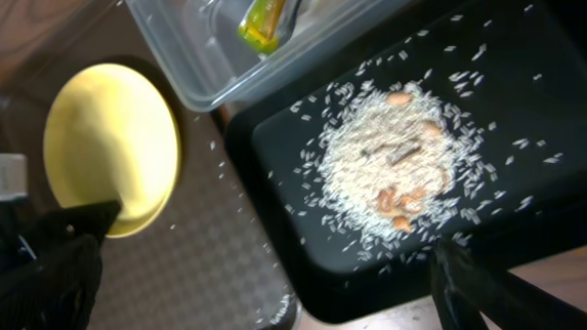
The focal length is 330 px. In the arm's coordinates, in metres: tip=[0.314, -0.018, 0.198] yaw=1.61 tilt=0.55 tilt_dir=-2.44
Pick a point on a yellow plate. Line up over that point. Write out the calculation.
Yellow plate: at (112, 135)
Spot straight below the gripper: (344, 184)
Gap right in the image ≈ -0.256 m
Gap up in the image ≈ 0.042 m
Image right, in the arm's axes = (cos(yaw), sin(yaw)) = (cos(1.61), sin(1.61)) = (-0.039, 0.999)
Image up, in the arm's axes = (-sin(yaw), cos(yaw)) = (-0.999, -0.039)
Move = gap right × image right + gap up × image up = -0.256 × (-0.039, 0.999) + 0.042 × (-0.999, -0.039) = (-0.032, -0.257) m
Target = tip + move = (0.314, -0.018) + (-0.032, -0.257) = (0.282, -0.275) m
Distance to move = √((-0.032)² + (-0.257)²) = 0.259 m
Lined up before the move (within 0.02 m)? 0.259 ≥ 0.02, so no
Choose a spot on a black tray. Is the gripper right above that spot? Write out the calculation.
Black tray: at (540, 109)
Spot straight below the gripper: (344, 184)
Gap right in the image ≈ 0.136 m
Gap up in the image ≈ 0.061 m
Image right, in the arm's axes = (cos(yaw), sin(yaw)) = (cos(1.61), sin(1.61)) = (-0.039, 0.999)
Image up, in the arm's axes = (-sin(yaw), cos(yaw)) = (-0.999, -0.039)
Move = gap right × image right + gap up × image up = 0.136 × (-0.039, 0.999) + 0.061 × (-0.999, -0.039) = (-0.066, 0.133) m
Target = tip + move = (0.314, -0.018) + (-0.066, 0.133) = (0.248, 0.115) m
Distance to move = √((-0.066)² + 0.133²) = 0.148 m
Lined up (within 0.02 m)? 0.148 ≥ 0.02, so no
